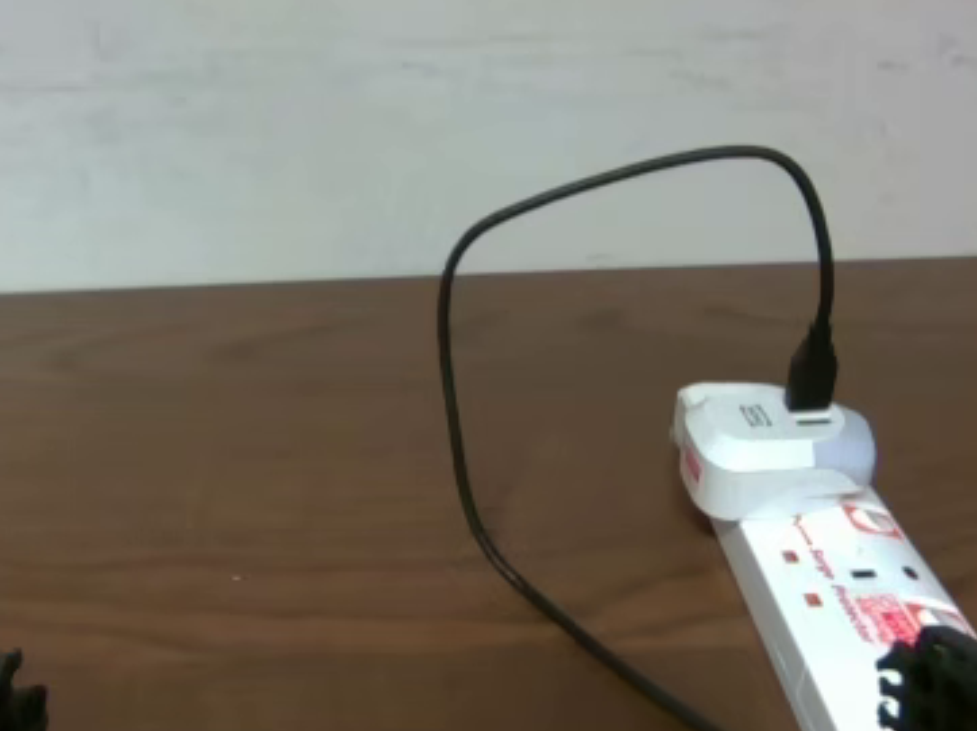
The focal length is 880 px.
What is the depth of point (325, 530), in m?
0.380
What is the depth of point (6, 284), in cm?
62.2
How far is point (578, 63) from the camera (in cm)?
54.1
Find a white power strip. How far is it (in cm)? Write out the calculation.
Position in the image: (838, 583)
Opposite edges: (776, 666), (947, 591)
Apparent size = sqrt((947 - 776)^2 + (666 - 591)^2) = 187 px
Real size: about 6.3 cm
Depth = focal length * real size / apparent size = 880 * 6.3 / 187 = 29.6 cm
